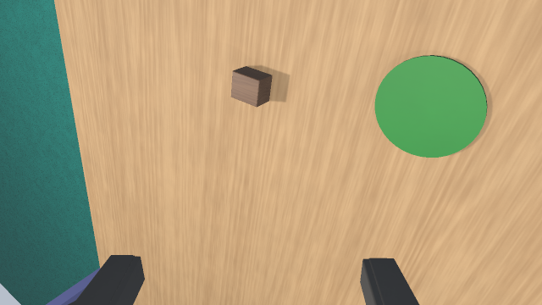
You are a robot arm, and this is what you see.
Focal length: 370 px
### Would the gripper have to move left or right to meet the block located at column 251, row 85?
Left.

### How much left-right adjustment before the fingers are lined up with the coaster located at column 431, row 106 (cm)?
Right 15.7 centimetres.

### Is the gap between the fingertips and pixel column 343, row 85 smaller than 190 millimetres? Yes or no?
No.

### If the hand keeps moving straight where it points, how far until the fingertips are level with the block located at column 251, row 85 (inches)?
~13.3 inches.

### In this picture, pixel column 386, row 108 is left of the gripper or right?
Right.

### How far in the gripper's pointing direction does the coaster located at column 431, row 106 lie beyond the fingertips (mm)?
~253 millimetres.

